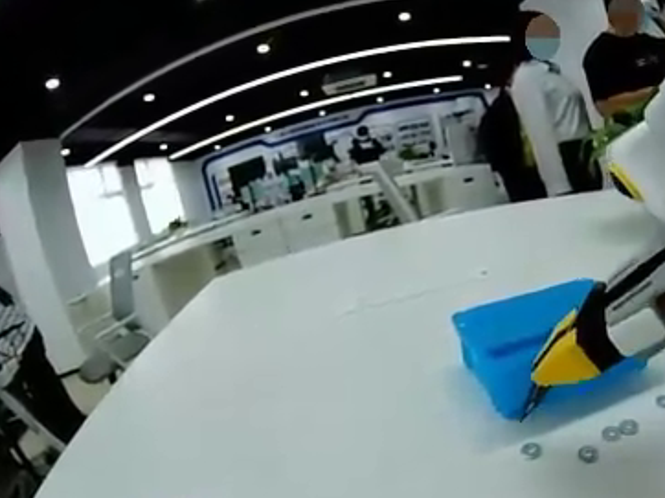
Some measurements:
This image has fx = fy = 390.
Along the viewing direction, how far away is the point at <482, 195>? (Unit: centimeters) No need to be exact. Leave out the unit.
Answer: 261
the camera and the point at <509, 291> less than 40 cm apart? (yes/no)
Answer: no
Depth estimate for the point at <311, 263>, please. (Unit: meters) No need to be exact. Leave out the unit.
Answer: 0.99
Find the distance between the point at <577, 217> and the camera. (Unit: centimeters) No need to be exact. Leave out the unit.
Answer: 79
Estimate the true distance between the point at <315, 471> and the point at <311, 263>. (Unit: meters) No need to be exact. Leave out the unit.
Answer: 0.73
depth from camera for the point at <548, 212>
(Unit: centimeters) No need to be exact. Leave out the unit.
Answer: 90
